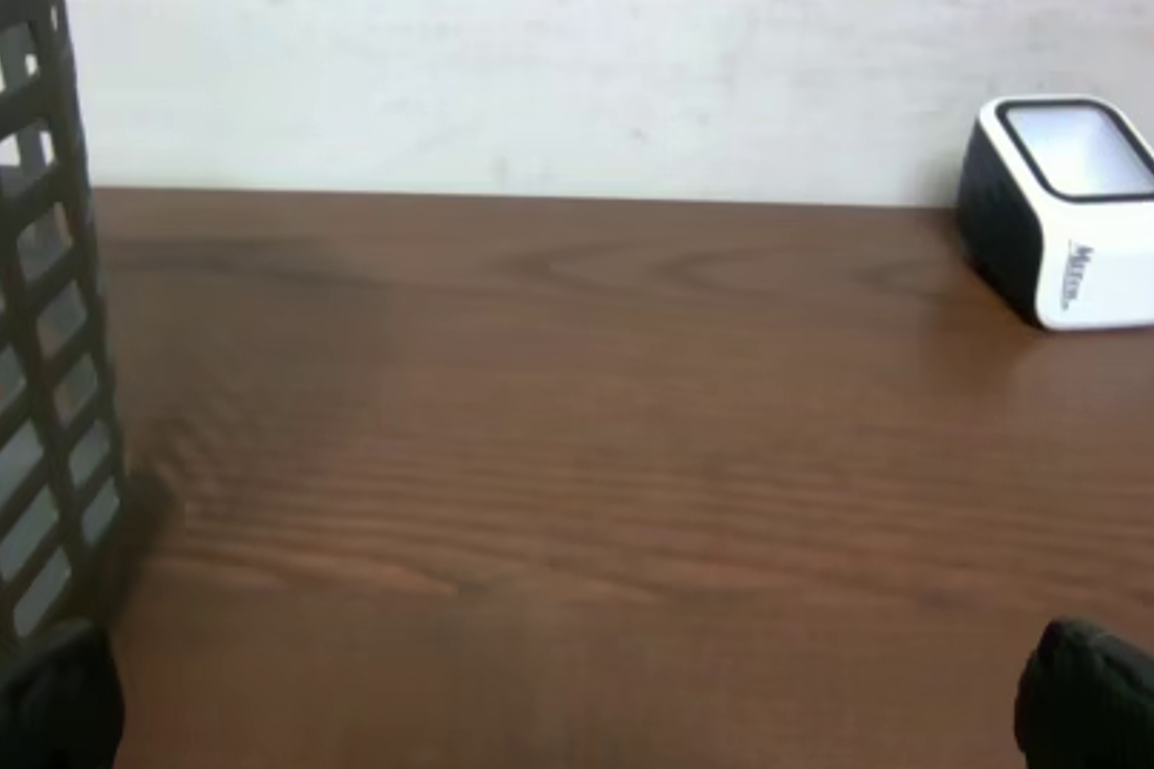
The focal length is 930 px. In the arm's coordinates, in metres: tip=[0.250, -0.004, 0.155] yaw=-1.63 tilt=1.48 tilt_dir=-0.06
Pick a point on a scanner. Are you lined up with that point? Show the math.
Scanner: pixel (1078, 209)
Spot straight below the gripper: below the picture
Error right in the picture ≈ 0.253 m
Error up in the picture ≈ 0.351 m
Picture right, in the arm's axes = (cos(yaw), sin(yaw)) = (cos(-1.63), sin(-1.63)) = (-0.059, -0.998)
Picture up, in the arm's axes = (-sin(yaw), cos(yaw)) = (0.998, -0.059)
Move = error right * picture right + error up * picture up = 0.253 * (-0.059, -0.998) + 0.351 * (0.998, -0.059) = (0.335, -0.273) m
Target = tip + move = (0.250, -0.004) + (0.335, -0.273) = (0.585, -0.277) m
Length of the move = sqrt(0.335^2 + (-0.273)^2) = 0.432 m
Lined up (within 0.02 m)? 0.432 >= 0.02, so no
